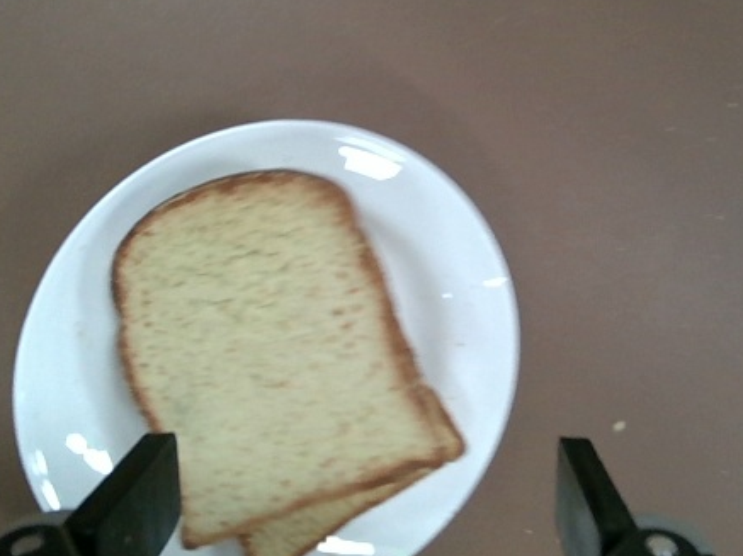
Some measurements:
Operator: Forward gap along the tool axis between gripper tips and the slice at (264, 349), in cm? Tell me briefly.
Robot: 12 cm or so.
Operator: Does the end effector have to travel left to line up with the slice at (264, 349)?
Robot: Yes
